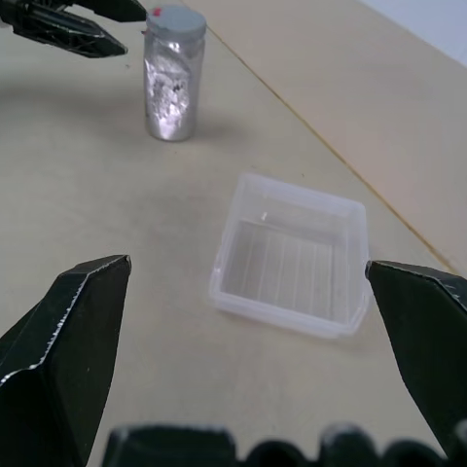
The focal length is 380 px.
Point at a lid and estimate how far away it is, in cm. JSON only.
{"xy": [172, 21], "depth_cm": 31.1}
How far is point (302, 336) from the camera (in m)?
0.26
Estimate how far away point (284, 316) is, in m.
0.26
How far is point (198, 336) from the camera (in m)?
0.25
